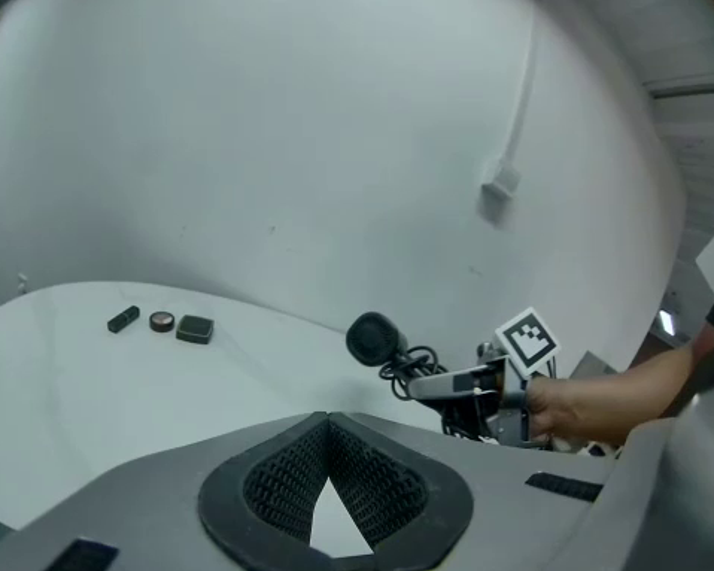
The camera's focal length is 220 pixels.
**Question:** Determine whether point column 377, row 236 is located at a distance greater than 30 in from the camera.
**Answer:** Nope.

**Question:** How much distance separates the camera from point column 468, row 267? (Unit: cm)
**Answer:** 65.4

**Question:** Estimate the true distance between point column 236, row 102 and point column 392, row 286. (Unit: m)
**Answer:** 0.638

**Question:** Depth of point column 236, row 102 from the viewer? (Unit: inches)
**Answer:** 16.8

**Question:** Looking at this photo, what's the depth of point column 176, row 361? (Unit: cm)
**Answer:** 29.5

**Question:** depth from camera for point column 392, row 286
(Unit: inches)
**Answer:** 25.0

